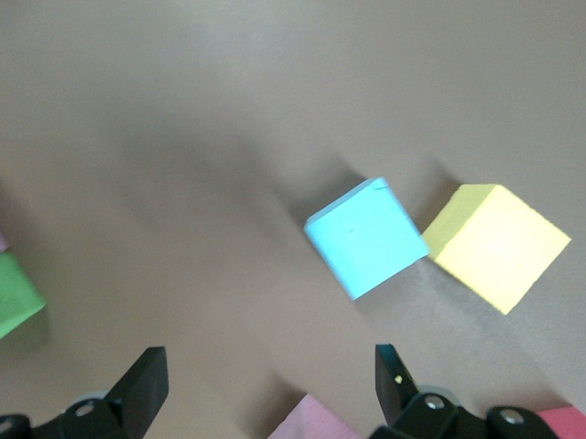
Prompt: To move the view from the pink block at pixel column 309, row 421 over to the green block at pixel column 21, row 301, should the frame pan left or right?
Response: left

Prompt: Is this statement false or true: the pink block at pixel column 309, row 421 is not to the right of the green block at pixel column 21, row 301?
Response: false

